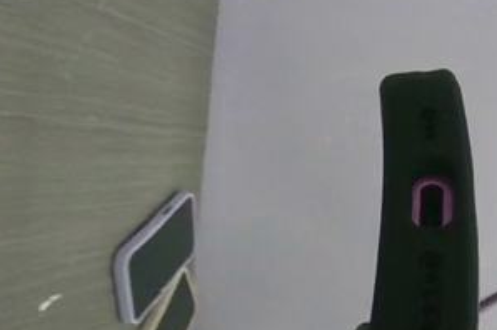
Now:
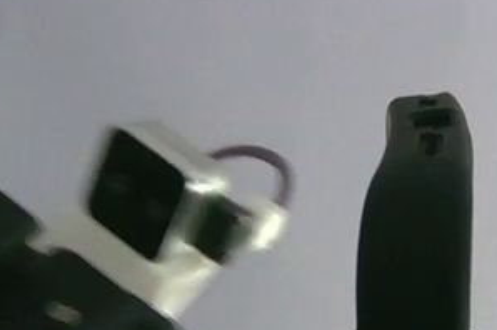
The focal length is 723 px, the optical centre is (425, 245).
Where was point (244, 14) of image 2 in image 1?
[448, 27]
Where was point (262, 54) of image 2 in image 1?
[465, 65]
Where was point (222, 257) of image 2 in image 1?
moved
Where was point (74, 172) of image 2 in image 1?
[289, 182]
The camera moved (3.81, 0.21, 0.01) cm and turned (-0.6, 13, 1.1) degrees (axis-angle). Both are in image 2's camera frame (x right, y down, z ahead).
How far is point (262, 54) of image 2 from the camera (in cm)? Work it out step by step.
Same point in image 1: (465, 65)
Lens distortion: small
Corrected for the turn = (465, 65) rotated by (0.6, -13, -1.1) degrees = (296, 55)
Shift in x = 296 − 262 = 34 px
Pixels from centre = 296 − 425 = -129 px
Depth = (focal length × move right − pixels from centre × move ahead) ÷ shift = (723 × 3.81 − (-129) × 0.01) ÷ 34 = (2754.63 − (-1.29)) ÷ 34 = 2755.92 ÷ 34 = 81.1 cm
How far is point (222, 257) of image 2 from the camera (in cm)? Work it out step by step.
Same point in image 1: it moved, so can't triangulate
Depth by eye ≈ 28.4 cm
